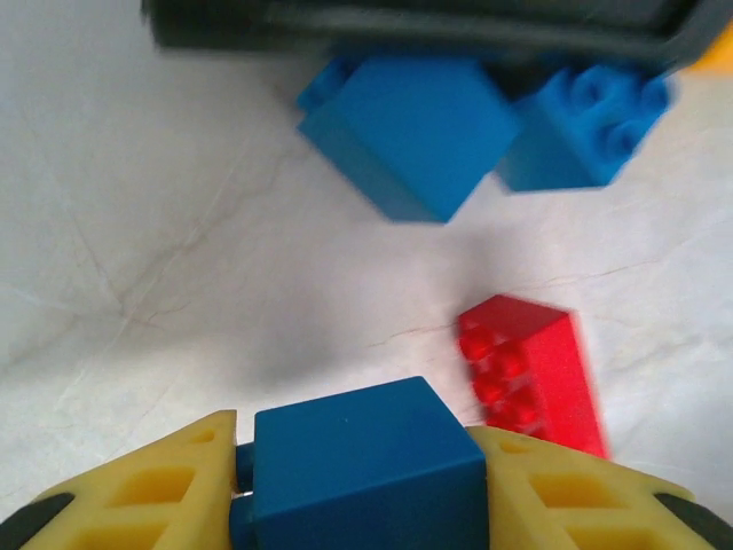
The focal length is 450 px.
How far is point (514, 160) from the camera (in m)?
0.13
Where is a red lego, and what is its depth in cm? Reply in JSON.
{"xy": [533, 372], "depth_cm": 12.0}
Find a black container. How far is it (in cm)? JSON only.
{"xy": [401, 24], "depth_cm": 7.8}
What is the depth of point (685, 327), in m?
0.19
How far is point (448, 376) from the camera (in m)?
0.15
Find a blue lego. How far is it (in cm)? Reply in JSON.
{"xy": [363, 470], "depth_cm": 7.1}
